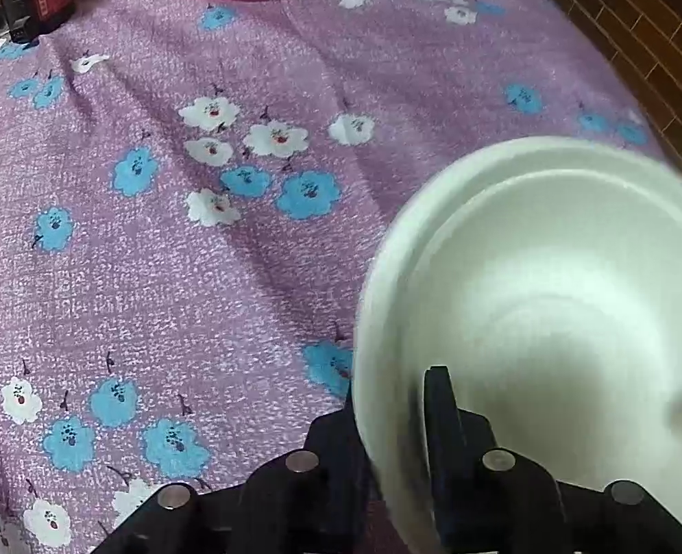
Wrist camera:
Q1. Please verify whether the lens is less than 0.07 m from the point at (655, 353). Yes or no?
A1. no

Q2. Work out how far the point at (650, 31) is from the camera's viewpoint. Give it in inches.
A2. 21.5 in

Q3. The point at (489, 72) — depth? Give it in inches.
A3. 8.2 in

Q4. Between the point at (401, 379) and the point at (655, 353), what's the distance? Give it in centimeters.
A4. 11.4 cm

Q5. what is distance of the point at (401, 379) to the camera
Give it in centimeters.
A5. 10.1 cm

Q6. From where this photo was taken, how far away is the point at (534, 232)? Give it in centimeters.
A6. 13.6 cm

